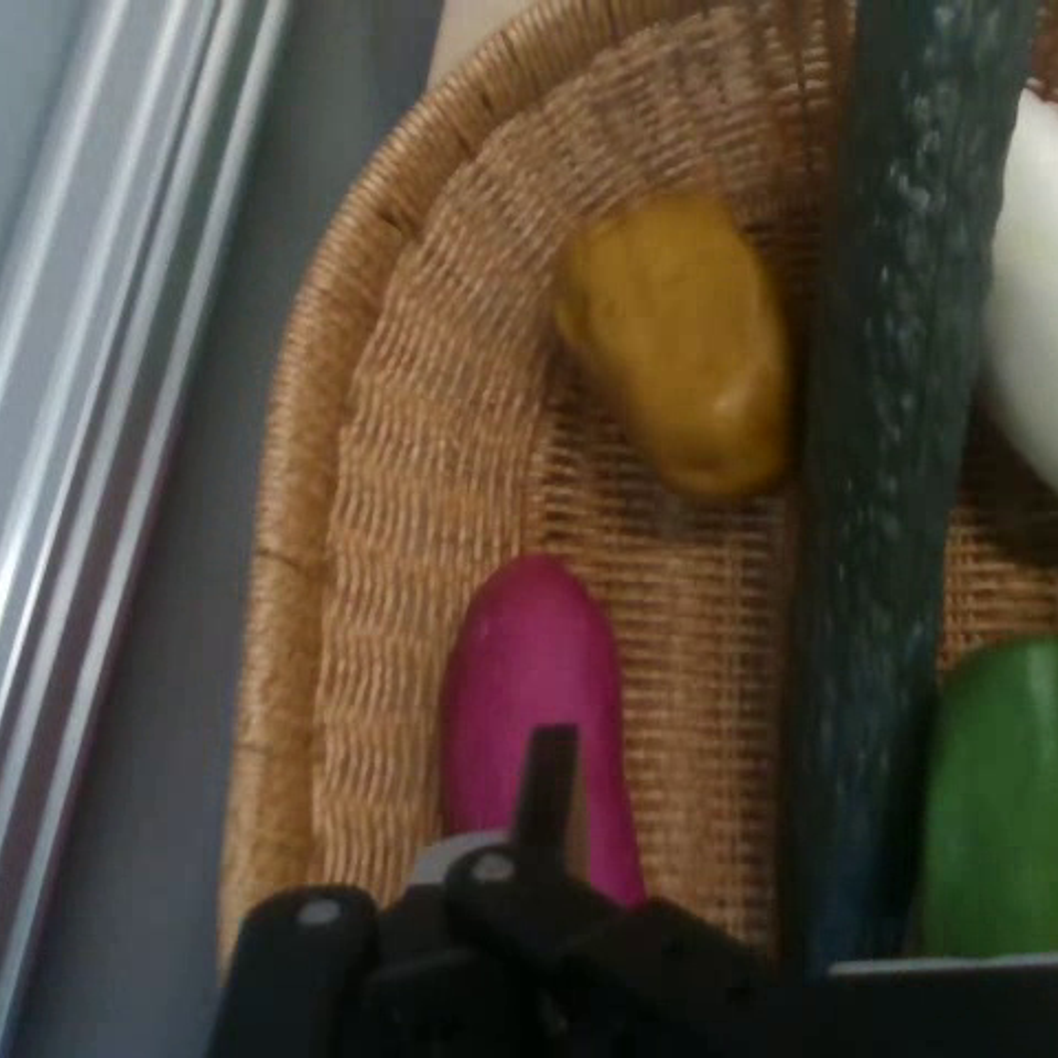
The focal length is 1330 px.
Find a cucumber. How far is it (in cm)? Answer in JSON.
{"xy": [942, 65], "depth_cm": 29.5}
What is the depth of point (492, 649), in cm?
33.0
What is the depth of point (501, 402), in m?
0.380
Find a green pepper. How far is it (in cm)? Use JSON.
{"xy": [1054, 849], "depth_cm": 27.0}
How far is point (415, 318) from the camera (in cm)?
36.3
